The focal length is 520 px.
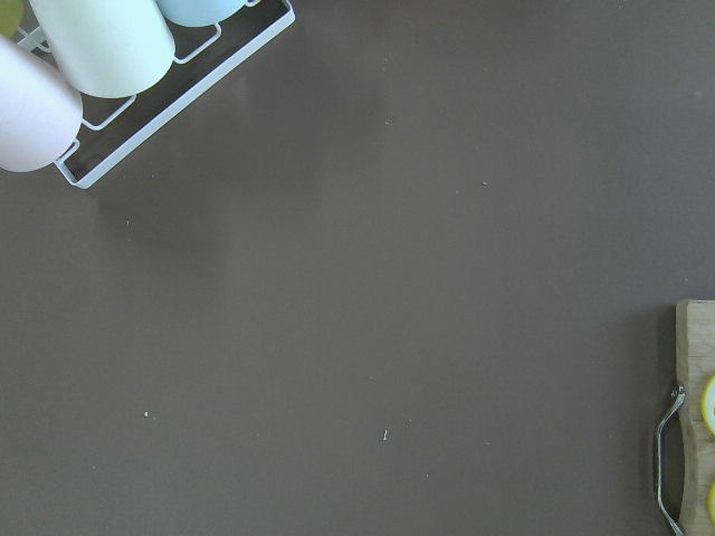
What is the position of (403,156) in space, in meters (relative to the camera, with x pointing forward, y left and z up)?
(0.410, -0.037, 0.090)

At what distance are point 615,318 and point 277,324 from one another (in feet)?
0.841

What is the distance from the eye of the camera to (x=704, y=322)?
0.369 metres

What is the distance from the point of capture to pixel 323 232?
0.410 metres

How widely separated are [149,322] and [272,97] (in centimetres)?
20.6

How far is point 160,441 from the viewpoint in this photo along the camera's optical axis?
0.405 meters

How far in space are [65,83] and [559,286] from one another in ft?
1.219

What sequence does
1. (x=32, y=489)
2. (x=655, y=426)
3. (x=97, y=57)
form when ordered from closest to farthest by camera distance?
(x=97, y=57), (x=655, y=426), (x=32, y=489)

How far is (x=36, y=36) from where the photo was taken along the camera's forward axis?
420mm

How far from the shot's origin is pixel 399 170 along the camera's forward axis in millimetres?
410

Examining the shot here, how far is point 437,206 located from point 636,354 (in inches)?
7.28

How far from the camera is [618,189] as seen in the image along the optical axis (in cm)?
39.7

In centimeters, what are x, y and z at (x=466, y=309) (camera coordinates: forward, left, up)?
(39.7, -8.3, -3.0)

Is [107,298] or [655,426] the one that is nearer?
[655,426]

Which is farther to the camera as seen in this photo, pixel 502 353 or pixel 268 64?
pixel 268 64

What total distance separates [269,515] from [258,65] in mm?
356

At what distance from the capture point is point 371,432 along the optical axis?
394 millimetres

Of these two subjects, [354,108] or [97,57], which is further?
[354,108]

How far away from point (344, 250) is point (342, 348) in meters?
0.077

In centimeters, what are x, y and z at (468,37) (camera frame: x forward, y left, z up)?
(41.4, -8.9, 18.6)

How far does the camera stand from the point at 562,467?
1.254ft

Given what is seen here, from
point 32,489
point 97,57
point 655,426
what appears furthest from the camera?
point 32,489

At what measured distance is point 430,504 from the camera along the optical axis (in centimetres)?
38.7
